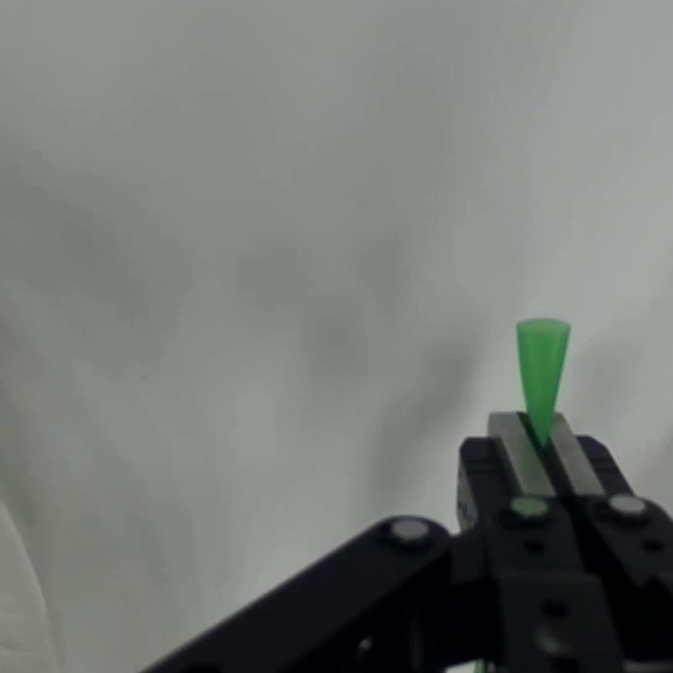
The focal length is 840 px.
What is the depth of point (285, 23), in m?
0.156
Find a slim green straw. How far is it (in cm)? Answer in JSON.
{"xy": [542, 332], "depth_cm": 15.3}
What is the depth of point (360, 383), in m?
0.183
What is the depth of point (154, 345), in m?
0.178
